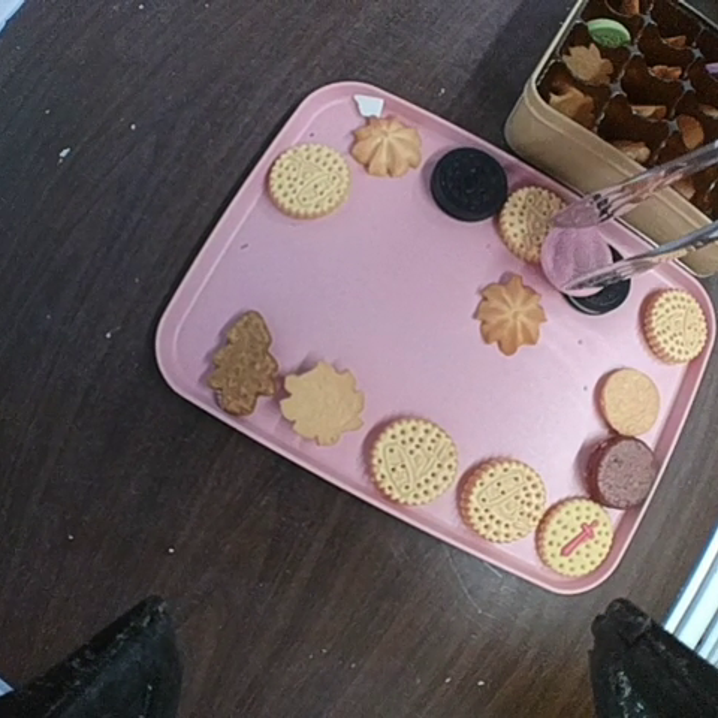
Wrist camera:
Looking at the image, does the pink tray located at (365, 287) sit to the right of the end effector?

Nope

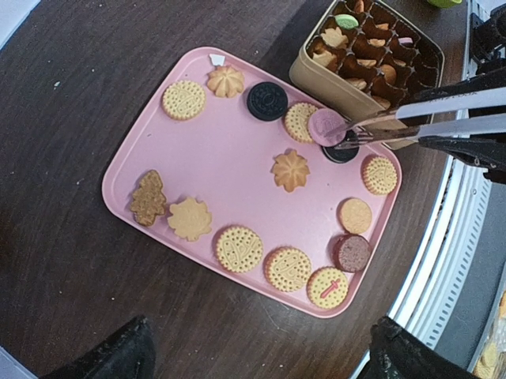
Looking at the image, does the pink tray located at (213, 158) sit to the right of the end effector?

Nope

